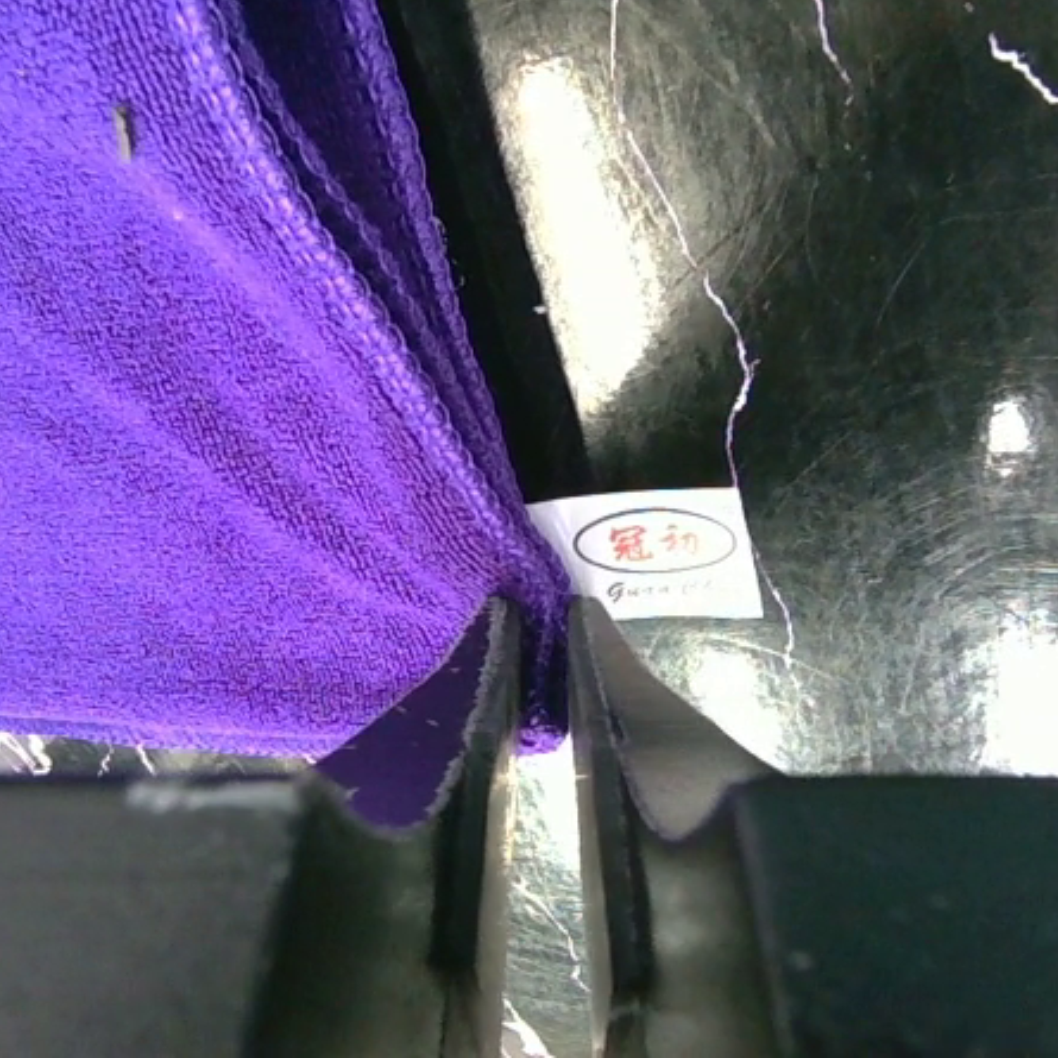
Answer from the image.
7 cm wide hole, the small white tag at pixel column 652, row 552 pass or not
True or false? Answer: true
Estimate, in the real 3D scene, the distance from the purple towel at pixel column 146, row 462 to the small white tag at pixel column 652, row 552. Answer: 8.4 cm
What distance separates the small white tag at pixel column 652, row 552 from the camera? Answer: 14.2 cm
